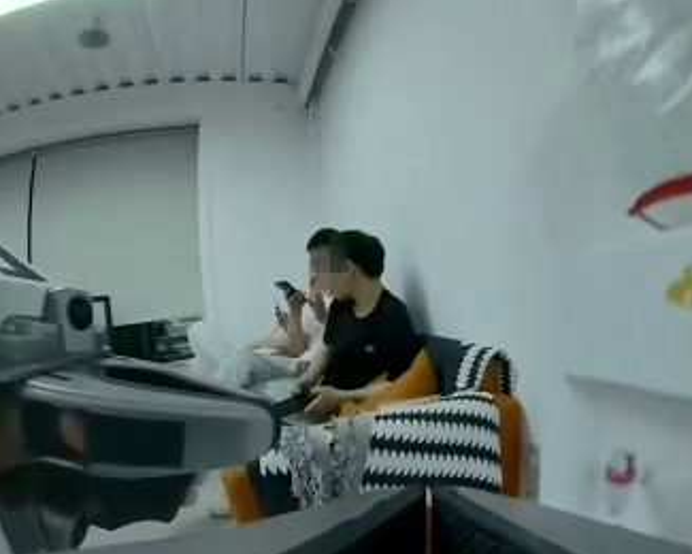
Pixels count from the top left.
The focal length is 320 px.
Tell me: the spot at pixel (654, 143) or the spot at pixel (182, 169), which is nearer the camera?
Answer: spot at pixel (654, 143)
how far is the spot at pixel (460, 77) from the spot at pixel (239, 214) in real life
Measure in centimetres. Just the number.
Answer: 239.1
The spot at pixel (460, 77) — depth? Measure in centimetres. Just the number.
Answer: 86.6
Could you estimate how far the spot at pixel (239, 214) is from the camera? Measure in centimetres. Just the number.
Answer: 290.8
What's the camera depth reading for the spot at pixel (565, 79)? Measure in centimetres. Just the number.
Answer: 51.3
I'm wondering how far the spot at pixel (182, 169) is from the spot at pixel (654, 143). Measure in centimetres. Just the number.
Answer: 348.0
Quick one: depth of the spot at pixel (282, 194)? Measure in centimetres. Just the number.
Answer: 297.5
